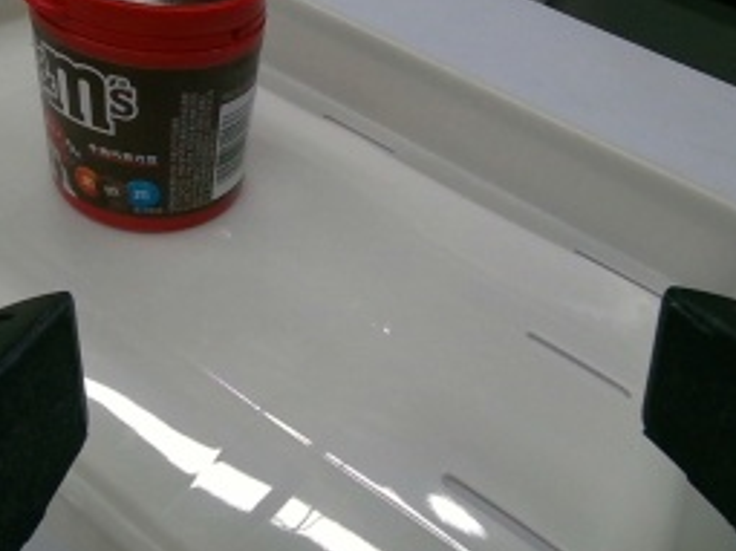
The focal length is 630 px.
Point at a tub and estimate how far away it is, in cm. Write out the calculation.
Position in the image: (145, 79)
Edge pixels: (38, 77), (255, 77)
Size in pixels = 255 − 38 = 217 px
Actual size ≈ 6.0 cm
Distance = focal length × actual size / size in pixels = 630 × 6.0 / 217 = 17.4 cm
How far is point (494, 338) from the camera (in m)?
0.20
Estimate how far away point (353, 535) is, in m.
0.15
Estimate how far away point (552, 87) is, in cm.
34.4
